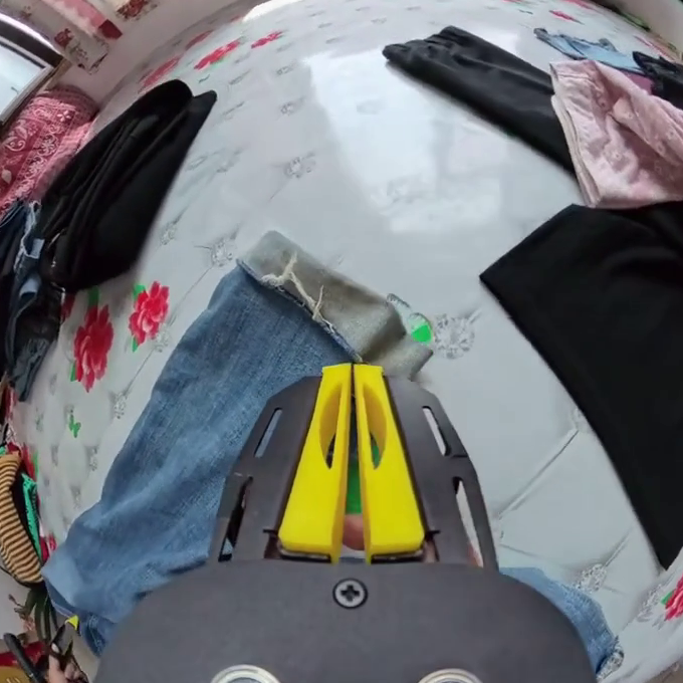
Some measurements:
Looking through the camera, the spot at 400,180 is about 26.1 cm away.
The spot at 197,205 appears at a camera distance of 34.7 cm.
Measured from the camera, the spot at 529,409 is 18.7 cm away.
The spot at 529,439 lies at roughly 18.1 cm from the camera.
